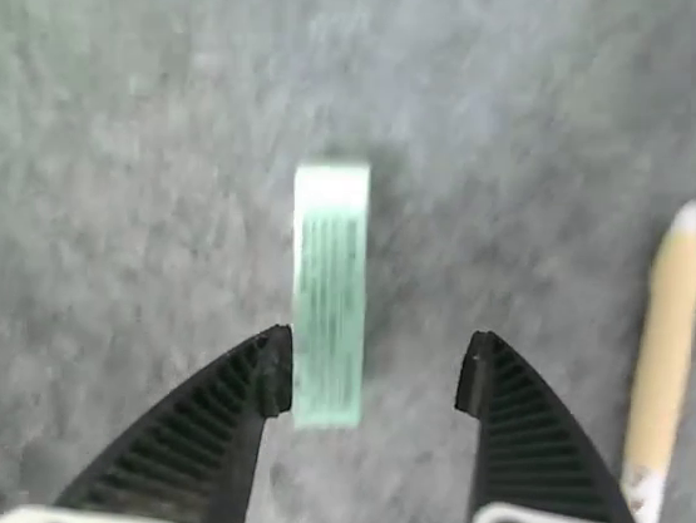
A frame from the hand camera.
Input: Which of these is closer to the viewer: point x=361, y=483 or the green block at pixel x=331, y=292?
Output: the green block at pixel x=331, y=292
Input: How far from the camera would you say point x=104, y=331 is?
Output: roughly 14.0cm
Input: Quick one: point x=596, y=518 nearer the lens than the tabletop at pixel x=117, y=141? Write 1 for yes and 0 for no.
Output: 1
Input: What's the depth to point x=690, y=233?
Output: roughly 13.9cm
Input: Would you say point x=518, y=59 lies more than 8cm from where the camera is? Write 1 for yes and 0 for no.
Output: 1
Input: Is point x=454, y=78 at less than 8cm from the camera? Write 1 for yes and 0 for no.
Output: 0
